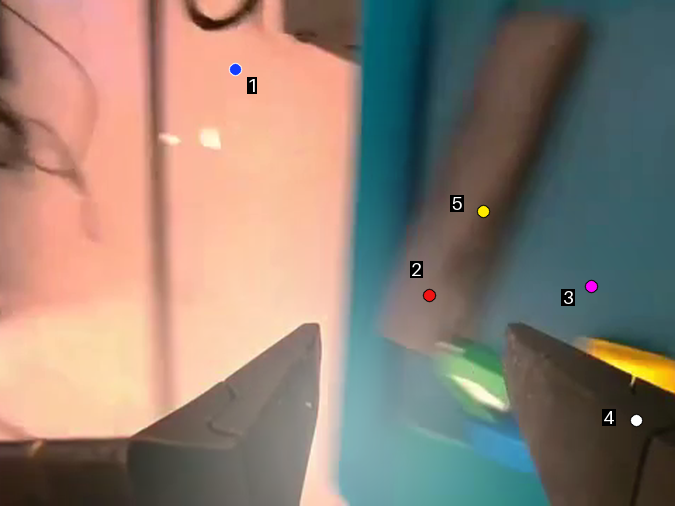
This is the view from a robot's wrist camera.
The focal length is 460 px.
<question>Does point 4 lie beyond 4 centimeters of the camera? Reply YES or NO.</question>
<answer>YES</answer>
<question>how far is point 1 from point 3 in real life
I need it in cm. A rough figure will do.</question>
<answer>about 23 centimeters</answer>
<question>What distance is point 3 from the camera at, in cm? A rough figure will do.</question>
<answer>about 20 centimeters</answer>
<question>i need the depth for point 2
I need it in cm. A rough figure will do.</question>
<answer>about 18 centimeters</answer>
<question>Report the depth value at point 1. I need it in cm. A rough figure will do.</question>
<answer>about 28 centimeters</answer>
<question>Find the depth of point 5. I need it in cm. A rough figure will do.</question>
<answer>about 17 centimeters</answer>
